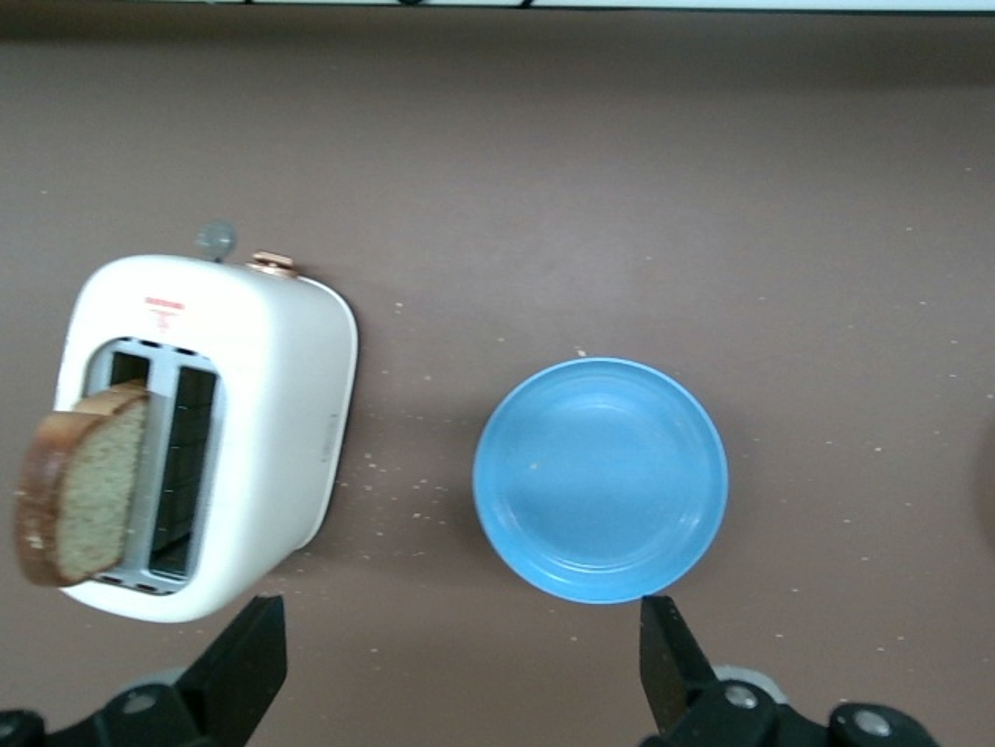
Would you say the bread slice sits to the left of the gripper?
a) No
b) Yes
b
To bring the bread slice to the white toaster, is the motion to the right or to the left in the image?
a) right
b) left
a
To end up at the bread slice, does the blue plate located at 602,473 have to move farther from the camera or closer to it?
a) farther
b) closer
b
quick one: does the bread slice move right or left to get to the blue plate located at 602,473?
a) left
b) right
b
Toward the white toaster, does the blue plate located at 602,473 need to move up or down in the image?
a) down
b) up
b
